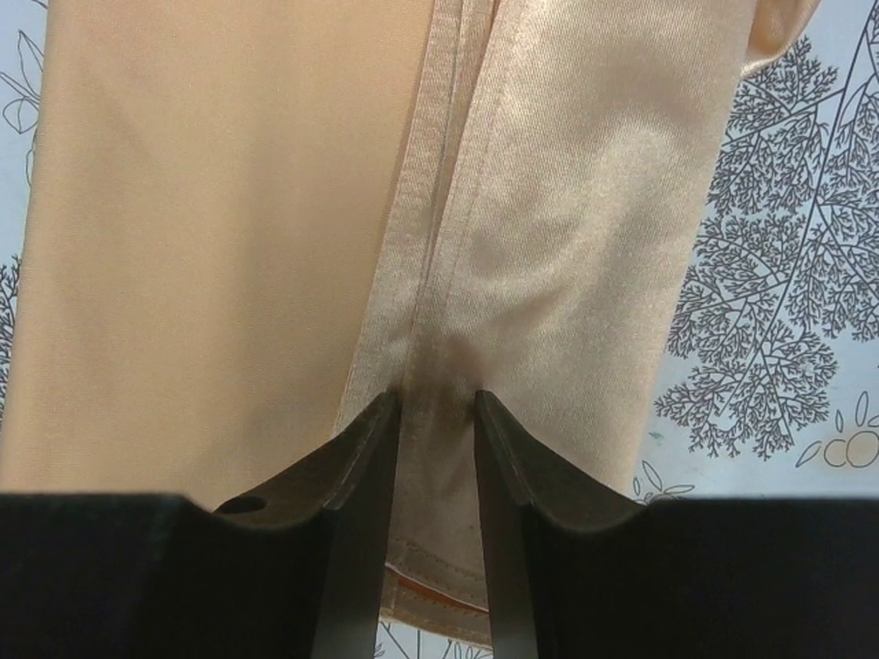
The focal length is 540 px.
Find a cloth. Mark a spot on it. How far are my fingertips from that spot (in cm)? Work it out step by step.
Where the fingertips would meet: at (434, 405), depth ≈ 14.9 cm
Cloth: at (227, 154), depth ≈ 14.3 cm
Ahead = object depth - fingertip depth = 14.3 - 14.9 = -0.6 cm
Right of the fingertips ≈ -5.5 cm
Down from the fingertips ≈ -6.7 cm
Distance = sqrt(ahead^2 + right^2 + down^2) = sqrt((-0.6)^2 + (-5.5)^2 + (-6.7)^2) = 8.7 cm
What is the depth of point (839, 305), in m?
0.15
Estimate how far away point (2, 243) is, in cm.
15.1
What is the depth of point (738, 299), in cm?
15.0
